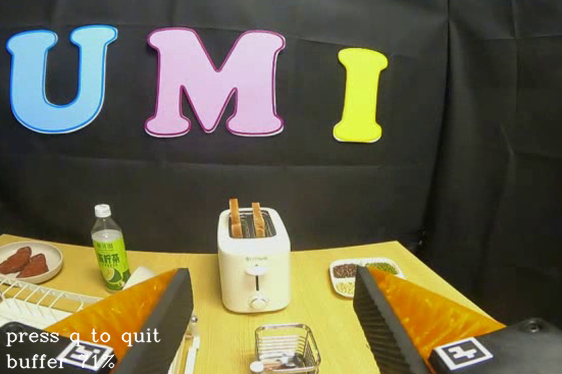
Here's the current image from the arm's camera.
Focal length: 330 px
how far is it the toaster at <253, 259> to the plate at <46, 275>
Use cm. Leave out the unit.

44.0

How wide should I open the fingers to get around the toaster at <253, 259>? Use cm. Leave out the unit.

11.5

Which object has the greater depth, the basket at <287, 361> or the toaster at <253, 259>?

toaster

